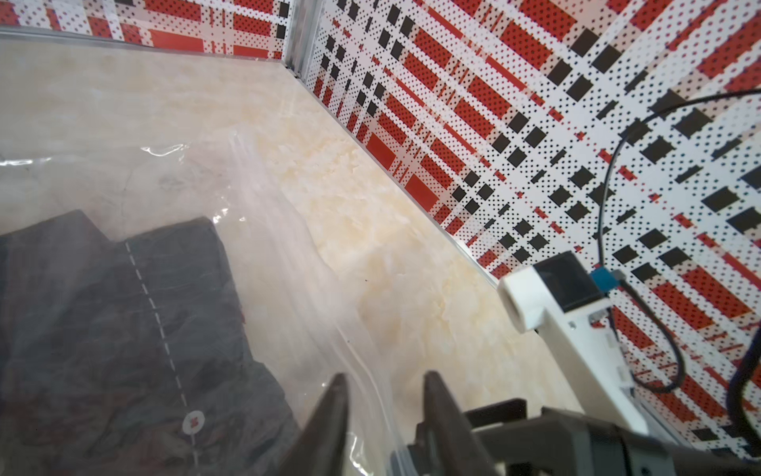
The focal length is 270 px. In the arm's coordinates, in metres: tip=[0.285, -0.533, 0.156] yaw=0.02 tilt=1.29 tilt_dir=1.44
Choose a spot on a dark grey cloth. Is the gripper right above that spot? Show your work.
Dark grey cloth: pixel (93, 410)
Spot straight below the gripper: (293, 451)
Offset right in the picture ≈ -0.113 m
Offset up in the picture ≈ 0.008 m
Picture right, in the arm's axes = (cos(yaw), sin(yaw)) = (cos(0.02), sin(0.02)) = (1.000, 0.020)
Picture up, in the arm's axes = (-sin(yaw), cos(yaw)) = (-0.020, 1.000)
Move = offset right × picture right + offset up × picture up = -0.113 × (1.000, 0.020) + 0.008 × (-0.020, 1.000) = (-0.113, 0.006) m
New position = tip + move = (0.285, -0.533) + (-0.113, 0.006) = (0.172, -0.527) m
Length of the move = √((-0.113)² + 0.006²) = 0.113 m
Lined up (within 0.02 m)? 0.113 ≥ 0.02, so no
